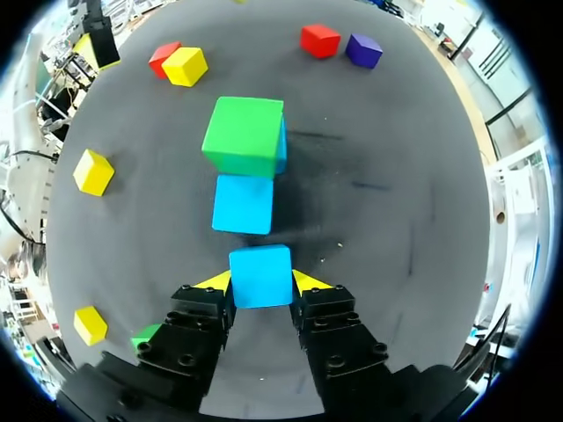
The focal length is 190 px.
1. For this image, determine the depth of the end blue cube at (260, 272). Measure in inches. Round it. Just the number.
3
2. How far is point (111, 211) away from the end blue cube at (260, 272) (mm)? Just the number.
149
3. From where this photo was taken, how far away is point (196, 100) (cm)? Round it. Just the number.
14
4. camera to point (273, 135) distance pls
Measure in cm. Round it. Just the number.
7
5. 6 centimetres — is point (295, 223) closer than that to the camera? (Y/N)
N
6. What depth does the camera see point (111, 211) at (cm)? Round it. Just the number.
12
